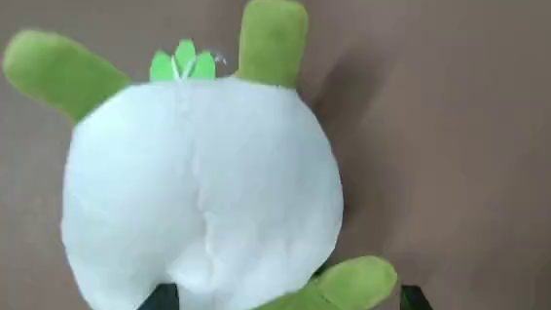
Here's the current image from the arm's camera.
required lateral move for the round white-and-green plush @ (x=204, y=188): Left
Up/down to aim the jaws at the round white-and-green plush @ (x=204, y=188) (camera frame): Up
